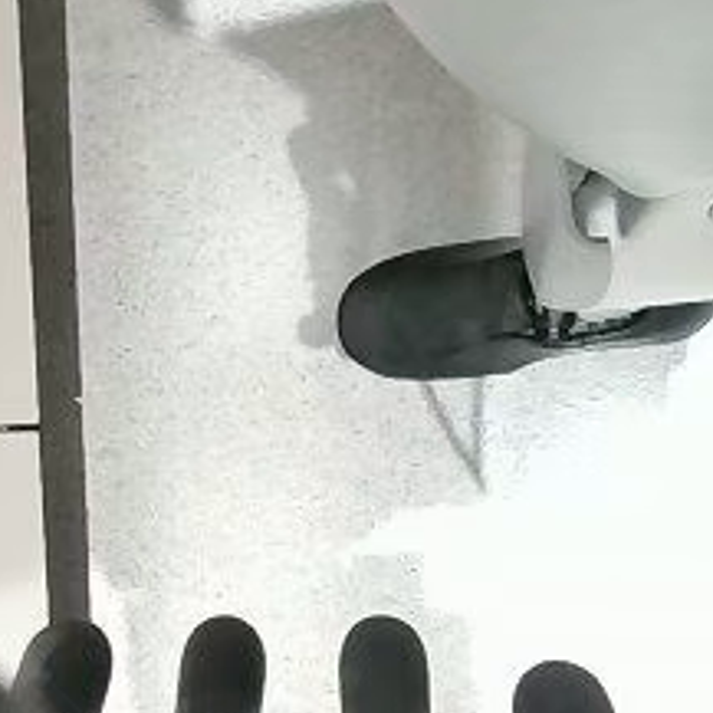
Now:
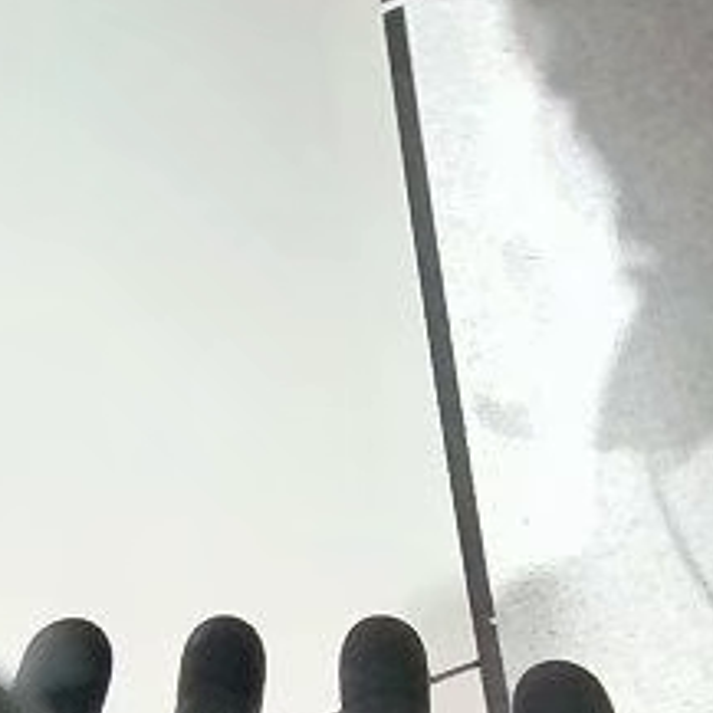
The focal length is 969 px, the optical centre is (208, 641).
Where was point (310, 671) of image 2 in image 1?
out of view
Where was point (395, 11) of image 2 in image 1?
out of view
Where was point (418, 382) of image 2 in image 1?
[2, 121]
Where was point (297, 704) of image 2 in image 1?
out of view
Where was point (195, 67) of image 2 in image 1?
out of view
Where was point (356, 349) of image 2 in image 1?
out of view
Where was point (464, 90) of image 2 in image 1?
out of view
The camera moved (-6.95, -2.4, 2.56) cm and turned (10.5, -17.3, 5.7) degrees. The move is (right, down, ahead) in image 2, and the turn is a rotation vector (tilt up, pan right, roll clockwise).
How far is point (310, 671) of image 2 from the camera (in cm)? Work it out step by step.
Match in image 1: out of view, so can't triangulate
Estimated depth ≈ 35.3 cm
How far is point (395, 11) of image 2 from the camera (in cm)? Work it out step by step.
Match in image 1: out of view, so can't triangulate
Estimated depth ≈ 52.8 cm
